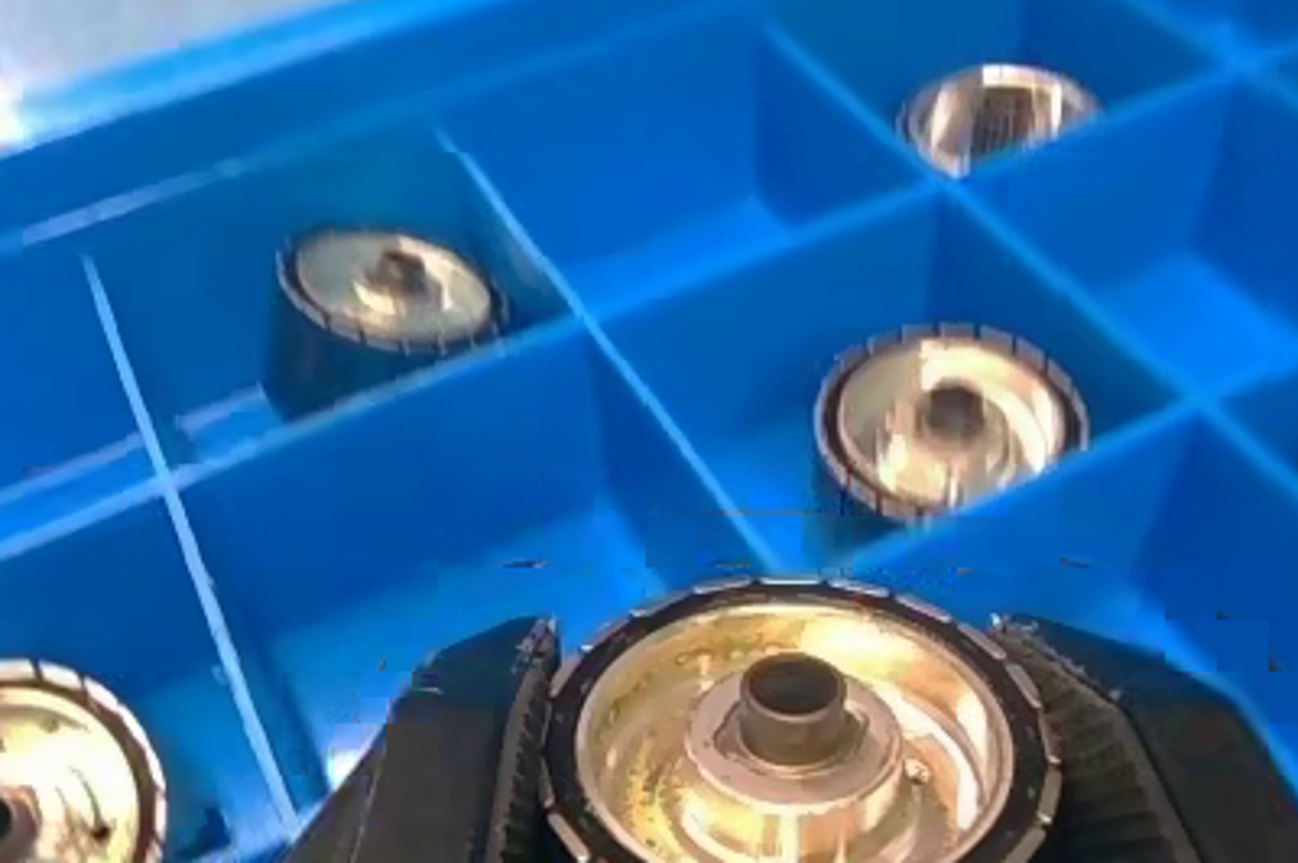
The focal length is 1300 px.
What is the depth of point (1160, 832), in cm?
6.9
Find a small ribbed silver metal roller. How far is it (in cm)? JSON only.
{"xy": [799, 773], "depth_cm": 8.0}
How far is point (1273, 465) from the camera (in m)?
0.149
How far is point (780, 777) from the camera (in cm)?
8.0
